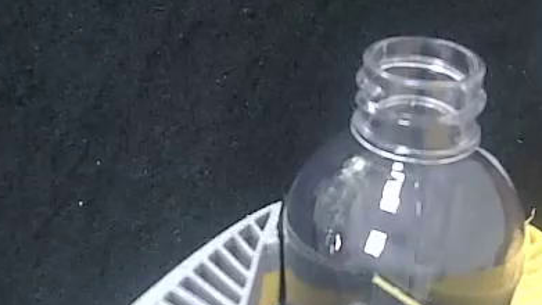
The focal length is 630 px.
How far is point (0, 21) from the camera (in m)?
0.20
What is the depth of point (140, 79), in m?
0.20
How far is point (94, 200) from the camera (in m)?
0.19
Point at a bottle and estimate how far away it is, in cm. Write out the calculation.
Pixel: (401, 208)
Edges: (283, 256), (517, 256)
Size in the image = 517 − 283 = 234 px
Real size ≈ 4.1 cm
Depth = focal length × real size / size in the image = 630 × 4.1 / 234 = 11.0 cm
